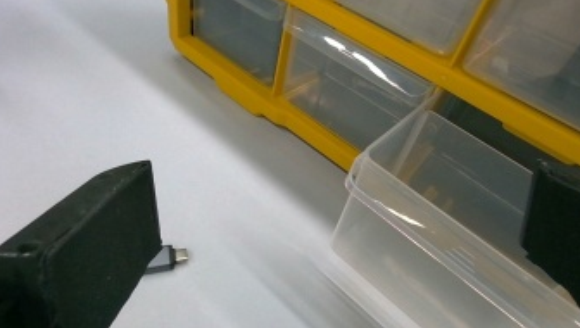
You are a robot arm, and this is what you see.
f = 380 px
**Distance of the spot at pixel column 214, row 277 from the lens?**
226 millimeters

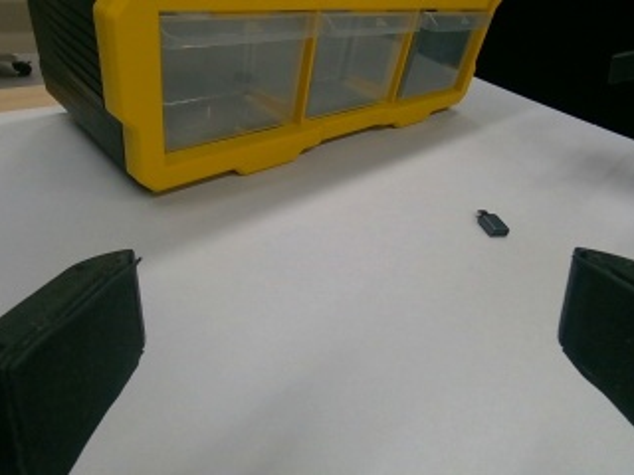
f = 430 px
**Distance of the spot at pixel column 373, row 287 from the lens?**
240 millimeters

